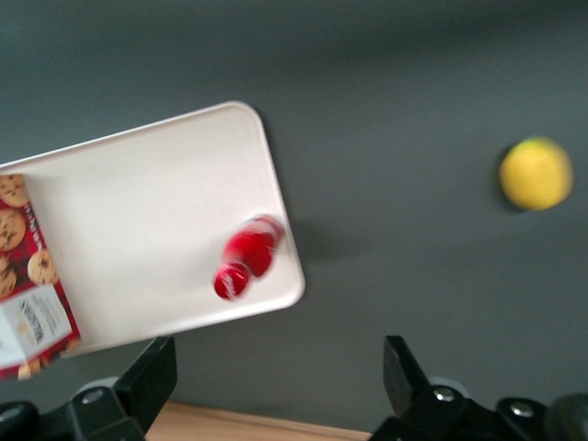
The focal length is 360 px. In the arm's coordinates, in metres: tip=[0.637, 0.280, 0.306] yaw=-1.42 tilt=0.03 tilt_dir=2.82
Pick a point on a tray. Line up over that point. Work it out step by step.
Tray: pixel (138, 220)
Spot straight below the gripper: (295, 225)
Offset right in the picture ≈ -0.201 m
Offset up in the picture ≈ 0.010 m
Picture right, in the arm's axes = (cos(yaw), sin(yaw)) = (cos(-1.42), sin(-1.42)) = (0.150, -0.989)
Picture up, in the arm's axes = (-sin(yaw), cos(yaw)) = (0.989, 0.150)
Move = offset right × picture right + offset up × picture up = -0.201 × (0.150, -0.989) + 0.010 × (0.989, 0.150) = (-0.020, 0.200) m
Goal = tip + move = (0.637, 0.280) + (-0.020, 0.200) = (0.617, 0.480) m
Distance to move = √((-0.020)² + 0.200²) = 0.201 m
Lined up to begin with (within 0.02 m)? 0.201 ≥ 0.02, so no
